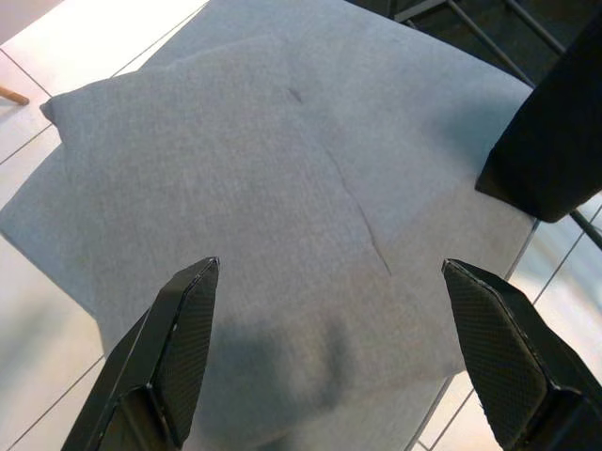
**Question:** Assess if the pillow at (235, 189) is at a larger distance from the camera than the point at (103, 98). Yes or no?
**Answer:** no

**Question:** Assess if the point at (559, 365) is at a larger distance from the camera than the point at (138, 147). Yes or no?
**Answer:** no

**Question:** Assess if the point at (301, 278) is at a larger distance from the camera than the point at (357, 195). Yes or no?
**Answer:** no

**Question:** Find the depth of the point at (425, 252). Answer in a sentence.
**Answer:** The distance from the camera to the point at (425, 252) is 13.6 inches.

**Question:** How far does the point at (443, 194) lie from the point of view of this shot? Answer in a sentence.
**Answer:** Along the camera's viewing axis, the point at (443, 194) is 14.7 inches out.

